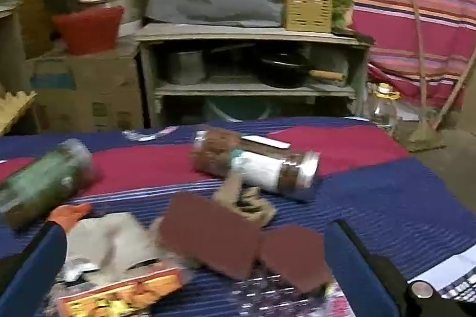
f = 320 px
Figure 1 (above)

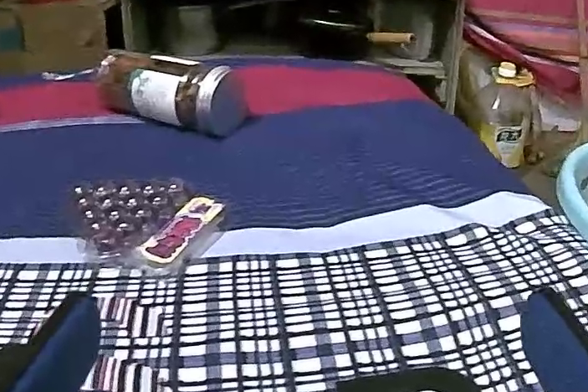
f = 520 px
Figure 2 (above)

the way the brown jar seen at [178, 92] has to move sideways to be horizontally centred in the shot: right.
